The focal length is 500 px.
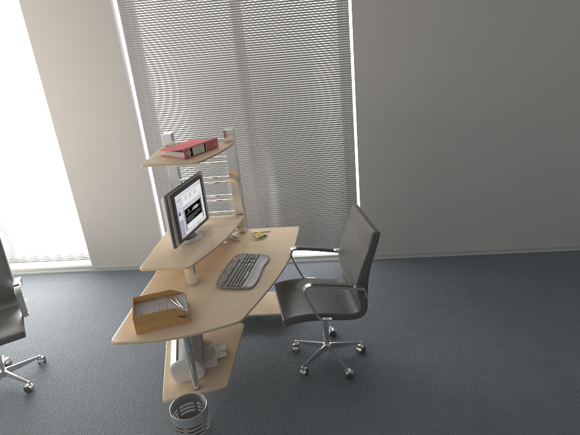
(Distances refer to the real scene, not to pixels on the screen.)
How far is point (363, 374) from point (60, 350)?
7.87ft

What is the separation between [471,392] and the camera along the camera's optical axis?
125 inches

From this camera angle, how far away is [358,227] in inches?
129

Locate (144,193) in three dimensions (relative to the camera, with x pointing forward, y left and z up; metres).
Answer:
(4.88, 1.41, 0.23)

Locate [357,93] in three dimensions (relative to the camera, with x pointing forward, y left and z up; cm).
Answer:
(435, -58, 108)

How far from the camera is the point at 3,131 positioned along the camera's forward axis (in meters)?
4.94

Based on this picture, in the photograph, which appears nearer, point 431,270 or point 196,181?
point 196,181

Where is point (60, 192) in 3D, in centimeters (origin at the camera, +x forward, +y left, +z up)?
(502, 229, 25)

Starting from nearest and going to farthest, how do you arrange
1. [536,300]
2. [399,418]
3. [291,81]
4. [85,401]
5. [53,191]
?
1. [399,418]
2. [85,401]
3. [536,300]
4. [291,81]
5. [53,191]

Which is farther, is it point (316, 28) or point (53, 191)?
point (53, 191)

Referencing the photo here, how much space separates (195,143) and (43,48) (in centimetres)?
198

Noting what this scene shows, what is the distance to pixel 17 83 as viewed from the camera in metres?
4.74

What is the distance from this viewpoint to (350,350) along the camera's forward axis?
12.0 ft

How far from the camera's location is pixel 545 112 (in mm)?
4284

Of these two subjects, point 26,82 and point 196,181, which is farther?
point 26,82

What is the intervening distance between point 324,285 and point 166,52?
264 cm

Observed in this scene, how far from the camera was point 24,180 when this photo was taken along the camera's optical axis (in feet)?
16.4

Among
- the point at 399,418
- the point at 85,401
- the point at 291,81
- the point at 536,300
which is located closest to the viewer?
the point at 399,418

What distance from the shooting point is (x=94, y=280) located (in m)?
5.06

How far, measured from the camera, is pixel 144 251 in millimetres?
5132

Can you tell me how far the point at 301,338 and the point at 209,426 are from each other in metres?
1.19

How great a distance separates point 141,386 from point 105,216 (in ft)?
6.80

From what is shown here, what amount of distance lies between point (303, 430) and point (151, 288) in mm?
1319
